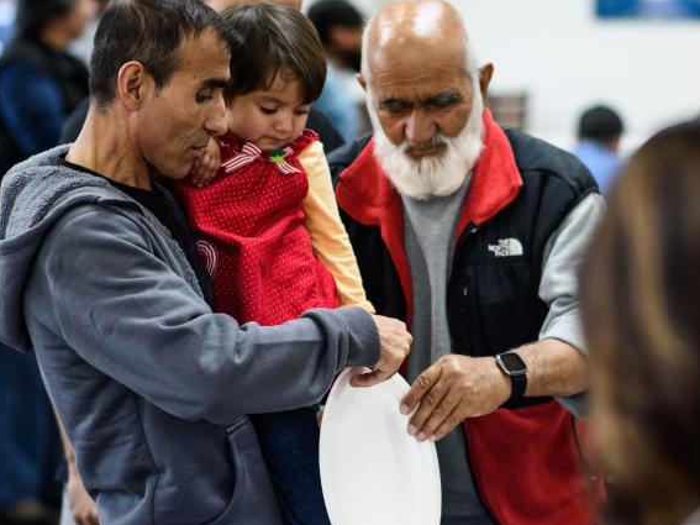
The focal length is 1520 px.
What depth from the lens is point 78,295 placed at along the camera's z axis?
2134 millimetres

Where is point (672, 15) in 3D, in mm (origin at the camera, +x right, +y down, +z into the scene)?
(2262, -1733, 10658)

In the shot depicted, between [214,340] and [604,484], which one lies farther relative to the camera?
[604,484]

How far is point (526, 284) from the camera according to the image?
2878mm

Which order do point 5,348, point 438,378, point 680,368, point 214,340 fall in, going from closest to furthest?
1. point 680,368
2. point 214,340
3. point 438,378
4. point 5,348

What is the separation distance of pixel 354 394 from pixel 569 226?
626mm

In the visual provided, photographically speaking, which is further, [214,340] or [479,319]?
[479,319]

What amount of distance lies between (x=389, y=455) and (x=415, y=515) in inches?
4.3

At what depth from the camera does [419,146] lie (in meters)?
2.90

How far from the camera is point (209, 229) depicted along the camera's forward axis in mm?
2449

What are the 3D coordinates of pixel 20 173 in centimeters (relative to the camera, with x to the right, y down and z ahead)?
(-50, -13, 230)

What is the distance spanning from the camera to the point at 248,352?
2.17m

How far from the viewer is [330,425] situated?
2.46m

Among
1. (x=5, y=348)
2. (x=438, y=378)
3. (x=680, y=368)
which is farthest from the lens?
(x=5, y=348)

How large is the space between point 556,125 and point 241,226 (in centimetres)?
859

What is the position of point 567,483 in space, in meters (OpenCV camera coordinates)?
(0.43, 0.43, 2.96)

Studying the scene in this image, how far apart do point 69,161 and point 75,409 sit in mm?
384

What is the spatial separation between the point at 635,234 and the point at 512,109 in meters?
9.12

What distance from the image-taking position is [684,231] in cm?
126

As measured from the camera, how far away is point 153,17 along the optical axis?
2.26 m

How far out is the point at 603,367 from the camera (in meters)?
1.31

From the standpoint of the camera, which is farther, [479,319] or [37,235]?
[479,319]

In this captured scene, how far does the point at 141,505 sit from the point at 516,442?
0.90 meters
